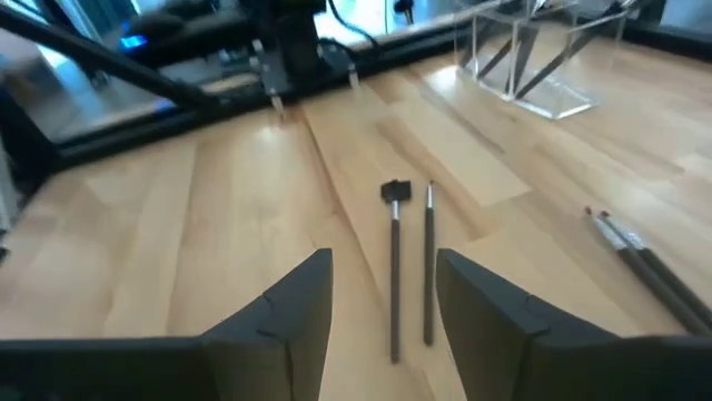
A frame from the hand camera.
(1) how far is the brush handle at [394, 222] in front of gripper along the direction its pointing
(a) 5.8 in
(b) 2.7 in
Solution: a
(2) Is it a move to the right to line the TCP up with the brush handle at [394, 222]?
(a) No
(b) Yes
Solution: b
